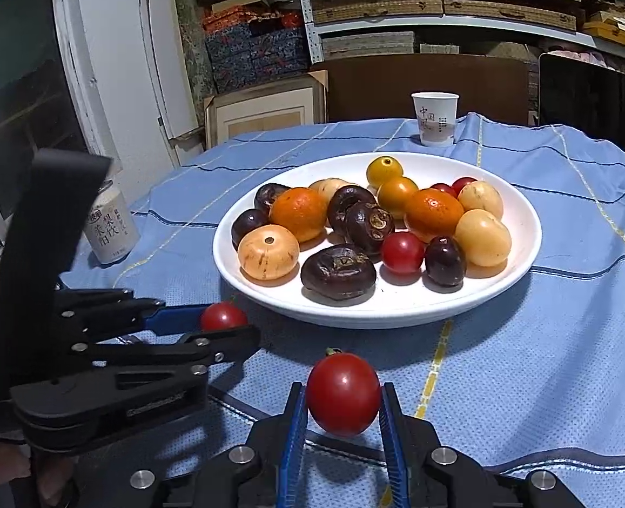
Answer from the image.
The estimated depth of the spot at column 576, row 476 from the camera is 3.4 inches.
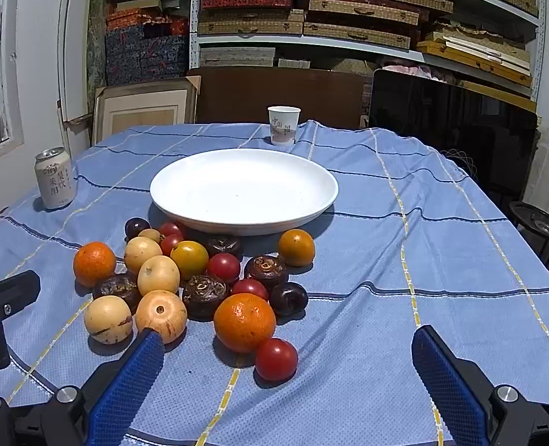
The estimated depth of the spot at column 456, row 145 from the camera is 52.7 inches.
